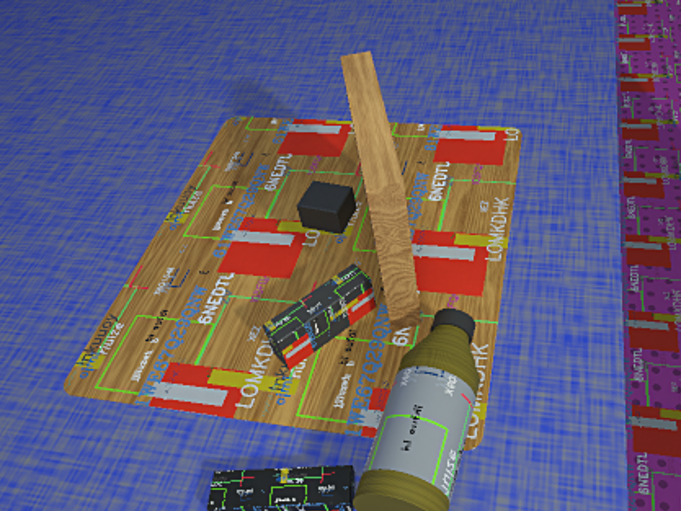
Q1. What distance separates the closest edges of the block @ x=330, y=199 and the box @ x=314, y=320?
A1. 2.7 inches

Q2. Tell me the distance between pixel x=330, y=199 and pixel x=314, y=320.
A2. 5.3 inches

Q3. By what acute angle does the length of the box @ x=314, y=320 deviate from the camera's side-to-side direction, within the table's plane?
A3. 37 deg

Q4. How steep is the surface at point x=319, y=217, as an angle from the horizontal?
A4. 89 deg

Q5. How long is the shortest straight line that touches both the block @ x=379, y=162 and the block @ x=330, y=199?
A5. 0.4 inches

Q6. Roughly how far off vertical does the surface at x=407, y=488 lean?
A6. 76 deg

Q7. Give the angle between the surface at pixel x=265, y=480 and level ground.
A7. 0 deg

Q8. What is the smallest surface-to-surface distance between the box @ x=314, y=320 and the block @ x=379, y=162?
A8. 0.3 inches

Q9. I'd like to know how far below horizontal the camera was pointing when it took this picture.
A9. 46 deg

